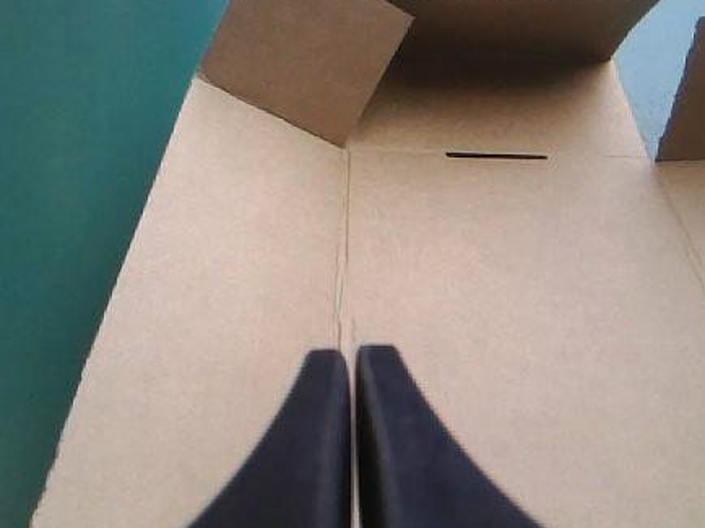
1. What's the depth of pixel (473, 270) in this frame, in centimeters? Reply in plain English.
About 39.2 cm.
2. Order pixel (215, 26) and pixel (8, 221) by distance to the camera: which is closest? Reply in plain English.
Pixel (8, 221) is the nearer one.
3. Work out whether pixel (312, 481) or pixel (676, 445) is the more distant one. Reply in plain English.
My answer is pixel (676, 445).
4. For the log: distance between pixel (215, 26) and pixel (369, 36), in centimeters? Reply in plain English.
That's roughly 21.8 cm.
5. Let me know the depth of pixel (369, 36). Give it in centimeters. Reply in plain English.
Approximately 41.1 cm.
6. distance camera pixel (666, 158)
Give it in centimeters. Reply in plain English.
Roughly 46.5 cm from the viewpoint.
